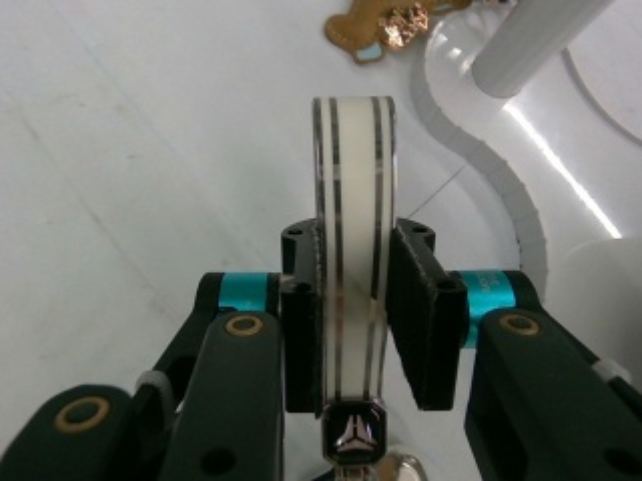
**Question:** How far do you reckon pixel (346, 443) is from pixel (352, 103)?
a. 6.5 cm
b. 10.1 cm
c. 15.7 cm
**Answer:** a. 6.5 cm

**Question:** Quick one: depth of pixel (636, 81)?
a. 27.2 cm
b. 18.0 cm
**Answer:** b. 18.0 cm

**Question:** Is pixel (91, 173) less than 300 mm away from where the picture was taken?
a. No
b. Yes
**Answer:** b. Yes

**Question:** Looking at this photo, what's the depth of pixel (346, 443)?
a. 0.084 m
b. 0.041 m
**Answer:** a. 0.084 m

